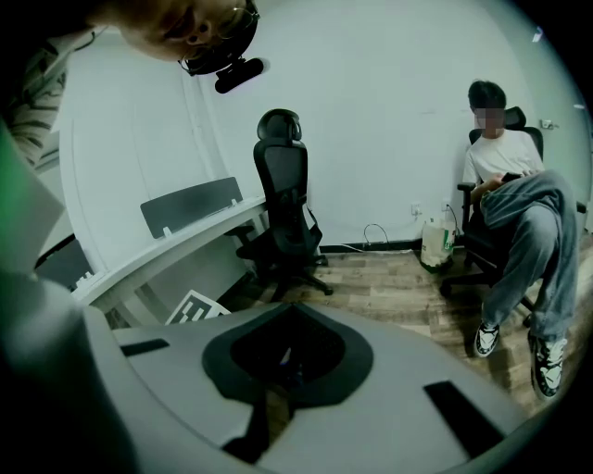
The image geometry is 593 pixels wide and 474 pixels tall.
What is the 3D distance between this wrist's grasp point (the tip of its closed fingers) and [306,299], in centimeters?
95.4

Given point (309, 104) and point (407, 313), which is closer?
point (407, 313)

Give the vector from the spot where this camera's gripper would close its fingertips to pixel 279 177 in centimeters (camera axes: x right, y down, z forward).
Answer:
(-6.9, -34.0, 56.3)

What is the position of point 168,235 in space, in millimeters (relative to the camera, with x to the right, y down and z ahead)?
(-788, 5, 704)

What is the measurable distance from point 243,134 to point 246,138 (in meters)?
0.05

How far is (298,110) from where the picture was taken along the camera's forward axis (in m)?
0.89

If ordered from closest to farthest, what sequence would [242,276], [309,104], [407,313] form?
1. [407,313]
2. [309,104]
3. [242,276]

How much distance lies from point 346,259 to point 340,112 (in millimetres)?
1208

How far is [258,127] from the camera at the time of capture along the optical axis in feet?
1.84

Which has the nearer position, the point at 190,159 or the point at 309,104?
the point at 309,104

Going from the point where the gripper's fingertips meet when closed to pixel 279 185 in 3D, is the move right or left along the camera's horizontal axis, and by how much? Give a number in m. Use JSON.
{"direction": "left", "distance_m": 0.070}

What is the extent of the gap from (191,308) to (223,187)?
115.7 cm

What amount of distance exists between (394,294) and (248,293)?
1143 mm

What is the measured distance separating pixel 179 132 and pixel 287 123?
3.259 feet

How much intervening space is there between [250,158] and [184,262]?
3.397 feet

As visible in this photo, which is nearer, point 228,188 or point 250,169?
point 228,188

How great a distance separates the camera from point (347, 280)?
0.99m

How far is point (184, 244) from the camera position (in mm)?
377

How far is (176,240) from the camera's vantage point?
34.8 cm

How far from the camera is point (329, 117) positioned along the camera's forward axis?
85.3 cm

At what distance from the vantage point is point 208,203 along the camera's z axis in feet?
3.14

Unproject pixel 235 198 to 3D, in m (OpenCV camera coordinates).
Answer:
(-0.523, -0.322, 1.176)

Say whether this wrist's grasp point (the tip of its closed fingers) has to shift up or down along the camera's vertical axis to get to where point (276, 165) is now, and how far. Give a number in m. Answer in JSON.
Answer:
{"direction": "up", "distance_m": 0.384}

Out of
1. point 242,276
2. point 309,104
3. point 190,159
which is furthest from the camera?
point 242,276

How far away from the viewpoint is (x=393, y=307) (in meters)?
0.67

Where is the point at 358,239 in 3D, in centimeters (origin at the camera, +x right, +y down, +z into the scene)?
(57.4, 4.1, 121.1)

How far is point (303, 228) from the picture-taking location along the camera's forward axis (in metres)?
0.81
